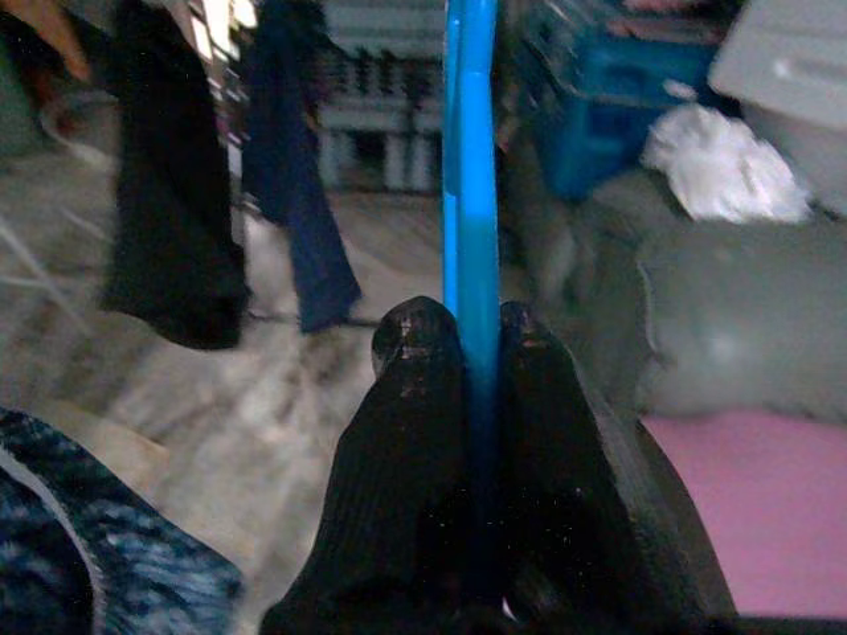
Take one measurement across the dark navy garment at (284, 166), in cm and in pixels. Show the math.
Actual size ≈ 31.9 cm
Opposite edges: (254, 43), (323, 327)
Apparent size = √((323 - 254)² + (327 - 43)²) = 292 px
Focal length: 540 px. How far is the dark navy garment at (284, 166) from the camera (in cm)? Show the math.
Distance = focal length · actual size / apparent size = 540 · 31.9 / 292 = 59.0 cm
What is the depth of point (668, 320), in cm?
54.2
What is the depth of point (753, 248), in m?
0.551
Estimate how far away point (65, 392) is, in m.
1.071
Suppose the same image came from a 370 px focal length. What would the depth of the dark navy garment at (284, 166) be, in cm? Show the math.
Distance = focal length · actual size / apparent size = 370 · 31.9 / 292 = 40.4 cm
